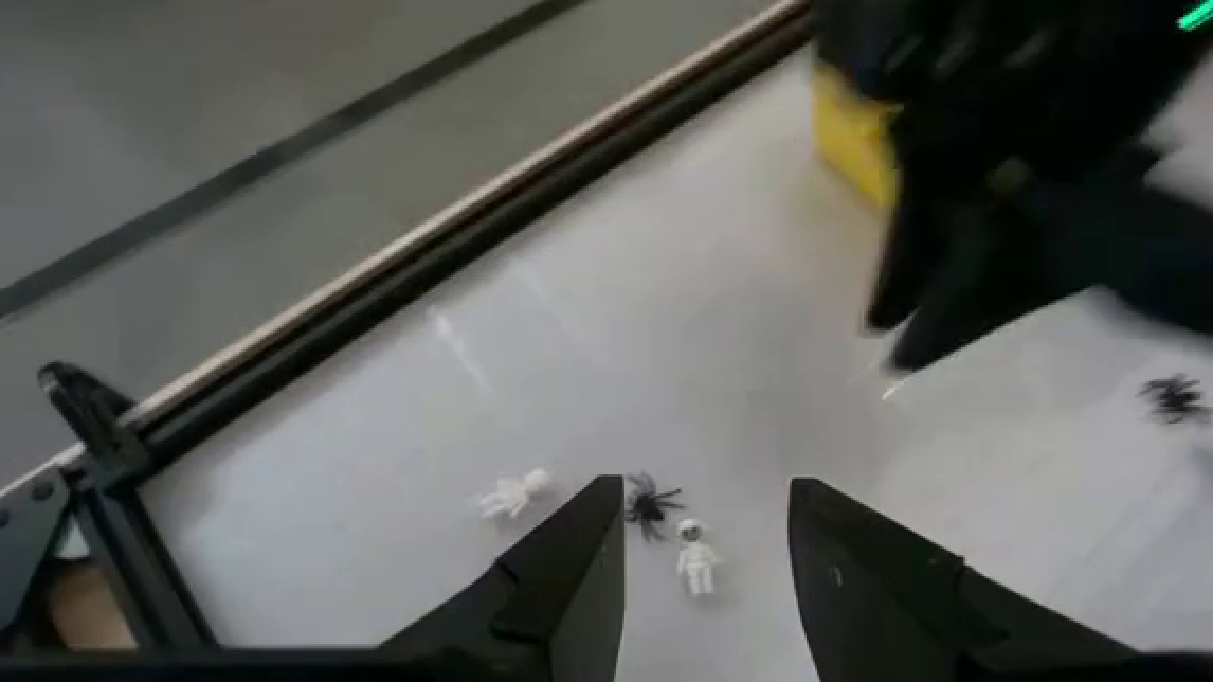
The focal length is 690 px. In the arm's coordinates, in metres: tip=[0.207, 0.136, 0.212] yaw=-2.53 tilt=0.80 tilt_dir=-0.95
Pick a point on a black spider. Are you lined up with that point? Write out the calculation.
Black spider: pixel (648, 500)
Spot straight below the gripper: (676, 643)
Offset right in the image ≈ -0.012 m
Offset up in the image ≈ 0.066 m
Image right, in the arm's axes = (cos(yaw), sin(yaw)) = (cos(-2.53), sin(-2.53)) = (-0.819, -0.574)
Image up, in the arm's axes = (-sin(yaw), cos(yaw)) = (0.574, -0.819)
Move = offset right * image right + offset up * image up = -0.012 * (-0.819, -0.574) + 0.066 * (0.574, -0.819) = (0.048, -0.047) m
Target = tip + move = (0.207, 0.136) + (0.048, -0.047) = (0.255, 0.089) m
Length of the move = sqrt(0.048^2 + (-0.047)^2) = 0.067 m
Lined up (within 0.02 m)? 0.067 >= 0.02, so no
